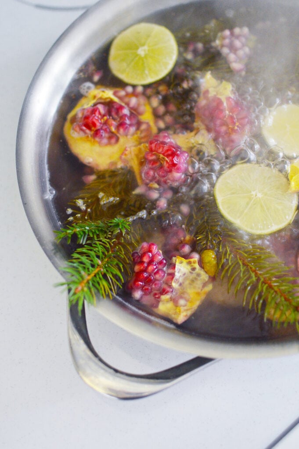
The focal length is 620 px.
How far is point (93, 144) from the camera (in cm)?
42.5
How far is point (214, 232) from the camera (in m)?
0.40
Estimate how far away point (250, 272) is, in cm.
37.4
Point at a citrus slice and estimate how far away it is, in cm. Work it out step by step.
Location: (255, 199)
Edges: (216, 183), (294, 214)
Apparent size = sqrt((294 - 216)^2 + (214 - 183)^2) = 84 px
Real size ≈ 5.5 cm
Distance from the camera = focal length * real size / apparent size = 620 * 5.5 / 84 = 40.6 cm
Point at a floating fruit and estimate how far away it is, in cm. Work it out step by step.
Location: (106, 128)
Edges: (67, 141), (151, 113)
Apparent size = sqrt((151 - 67)^2 + (141 - 113)^2) = 89 px
Real size ≈ 6.1 cm
Distance from the camera = focal length * real size / apparent size = 620 * 6.1 / 89 = 42.5 cm
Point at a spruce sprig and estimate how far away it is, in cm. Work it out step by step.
Location: (97, 259)
Edges: (79, 312), (114, 219)
Apparent size = sqrt((114 - 79)^2 + (312 - 219)^2) = 99 px
Real size ≈ 6.0 cm
Distance from the camera = focal length * real size / apparent size = 620 * 6.0 / 99 = 37.6 cm
